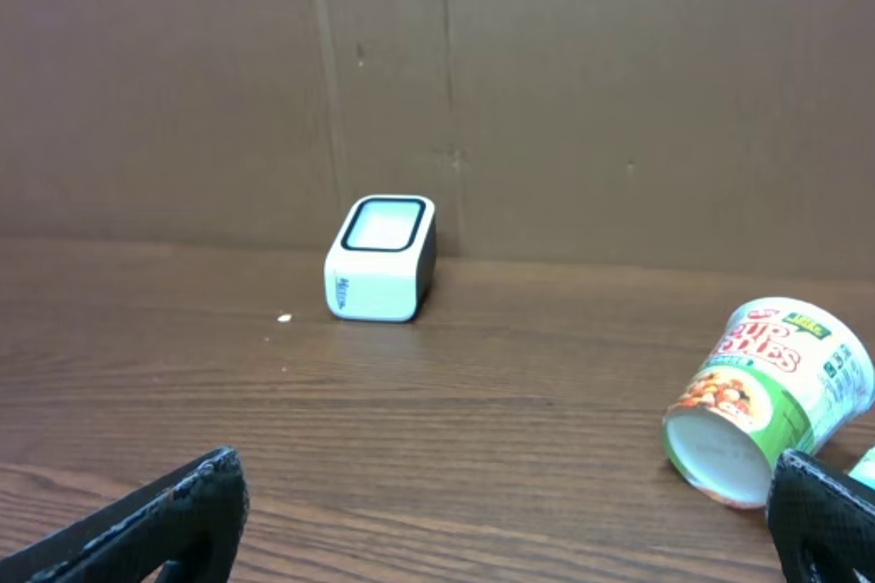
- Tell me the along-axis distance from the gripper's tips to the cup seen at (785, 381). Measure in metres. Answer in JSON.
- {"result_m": 0.177}
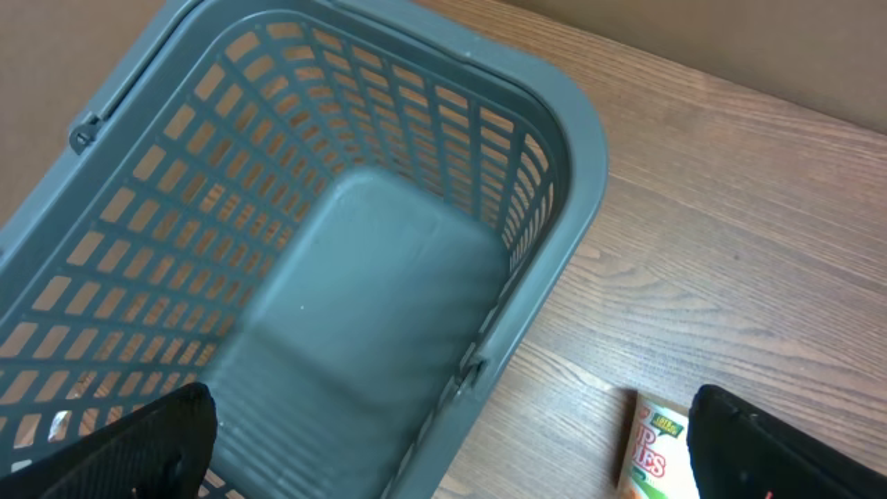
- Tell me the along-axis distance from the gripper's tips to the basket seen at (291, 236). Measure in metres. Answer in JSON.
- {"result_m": 0.391}
